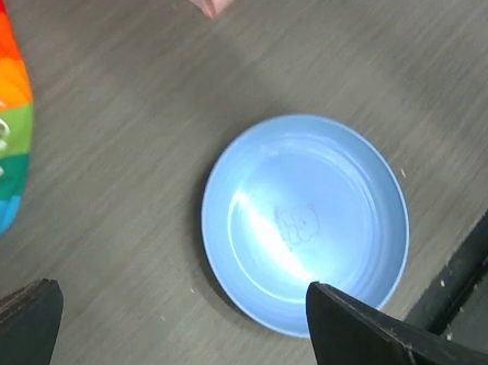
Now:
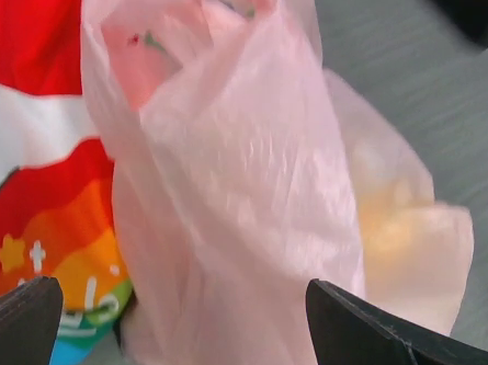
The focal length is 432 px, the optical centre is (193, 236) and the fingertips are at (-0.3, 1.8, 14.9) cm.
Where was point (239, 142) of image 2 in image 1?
out of view
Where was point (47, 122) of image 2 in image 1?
out of view
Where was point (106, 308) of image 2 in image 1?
out of view
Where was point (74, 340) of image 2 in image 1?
out of view
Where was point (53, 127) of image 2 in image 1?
out of view
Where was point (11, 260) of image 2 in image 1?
out of view
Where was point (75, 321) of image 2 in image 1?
out of view
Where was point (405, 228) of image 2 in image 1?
out of view
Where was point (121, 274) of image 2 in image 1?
[7, 104]
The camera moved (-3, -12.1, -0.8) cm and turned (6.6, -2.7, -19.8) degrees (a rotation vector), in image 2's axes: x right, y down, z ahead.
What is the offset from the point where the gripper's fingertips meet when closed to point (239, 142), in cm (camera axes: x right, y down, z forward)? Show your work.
In image 1: out of view, so can't triangulate
Depth ≈ 18.1 cm
Right of the camera = (x − centre x) × depth / focal length = (239 − 193) × 18.1 / 432 = 1.9 cm
Down from the camera = (y − centre y) × depth / focal length = (142 − 236) × 18.1 / 432 = -3.9 cm
From the fingertips = (right, down, depth) − fingertips = (1.9, -3.9, 18.1) − (-0.3, 1.8, 14.9) = (2.2, -5.7, 3.2) cm
Between the fingers? no
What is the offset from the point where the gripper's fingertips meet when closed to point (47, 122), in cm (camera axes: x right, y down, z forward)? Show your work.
In image 1: out of view, so can't triangulate
Depth ≈ 35.4 cm
Right of the camera ≈ -12.0 cm
Down from the camera ≈ -9.5 cm
From the fingertips = (right, down, depth) − fingertips = (-12.0, -9.5, 35.4) − (-0.3, 1.8, 14.9) = (-11.7, -11.3, 20.5) cm
Between the fingers? no
